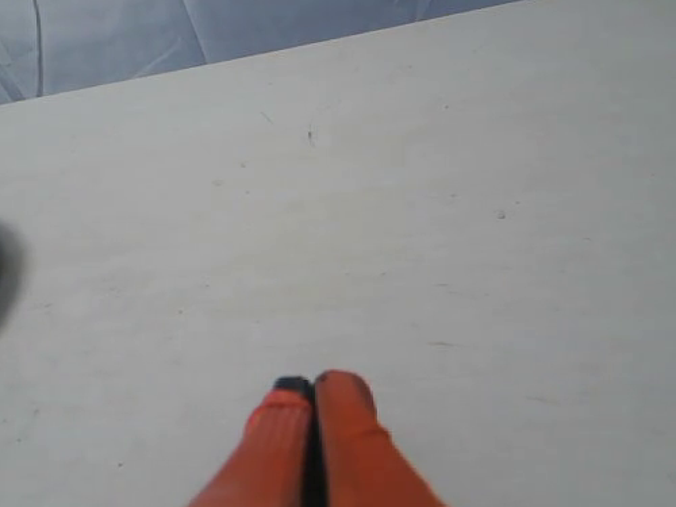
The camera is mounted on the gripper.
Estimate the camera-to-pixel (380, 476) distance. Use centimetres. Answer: Roughly 8.4 cm.
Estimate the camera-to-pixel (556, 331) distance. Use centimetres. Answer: Roughly 32.6 cm.
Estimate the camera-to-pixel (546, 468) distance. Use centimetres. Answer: Roughly 27.5 cm.
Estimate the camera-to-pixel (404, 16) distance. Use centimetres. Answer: Roughly 76.1 cm.
